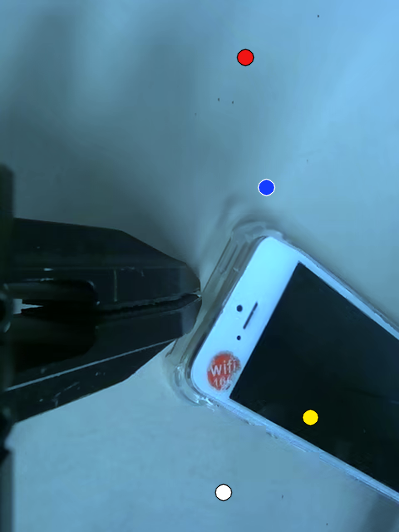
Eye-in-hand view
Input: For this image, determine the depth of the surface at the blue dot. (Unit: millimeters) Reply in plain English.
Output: It's about 113 mm away.
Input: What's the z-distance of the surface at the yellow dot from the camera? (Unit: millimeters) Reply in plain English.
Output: It's 107 mm away.
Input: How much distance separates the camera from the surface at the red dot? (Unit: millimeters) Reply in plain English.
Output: Close to 109 mm.
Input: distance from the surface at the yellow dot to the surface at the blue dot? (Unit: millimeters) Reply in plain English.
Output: Looks like 78 mm.
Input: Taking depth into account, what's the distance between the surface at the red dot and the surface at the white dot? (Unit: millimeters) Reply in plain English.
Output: I'd say 146 mm.
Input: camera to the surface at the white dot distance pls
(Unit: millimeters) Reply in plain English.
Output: Its depth is about 109 mm.
